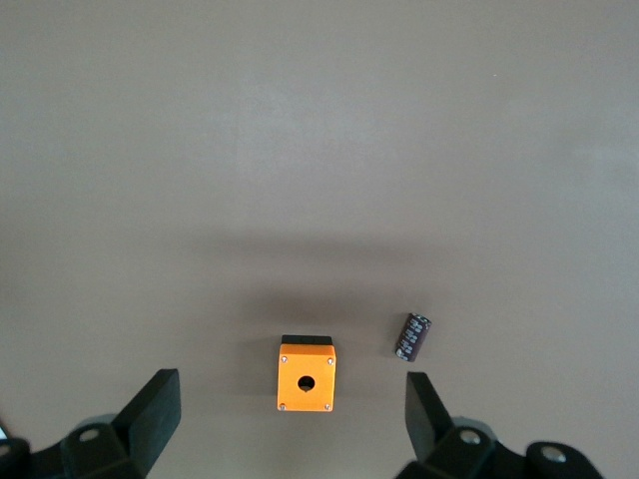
1. How far is the small black cylinder at pixel (413, 337) from where the fingertips are (centimetres)?
39.6
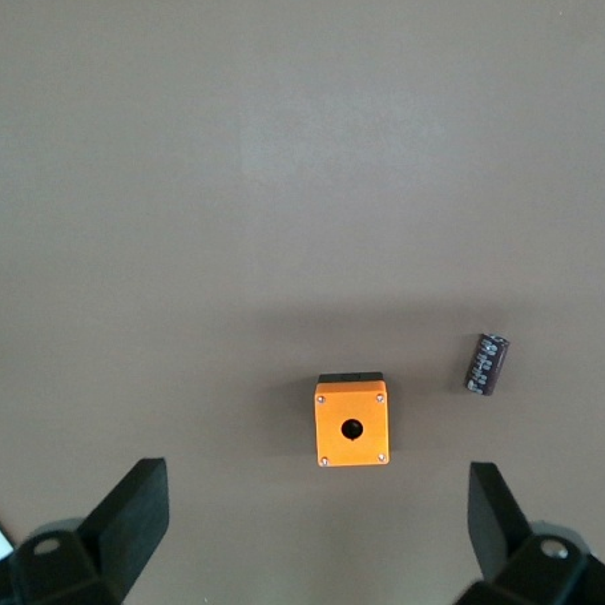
2. How far is the little dark block at pixel (489, 363) from where the fingertips are (centimetres)?
40.7
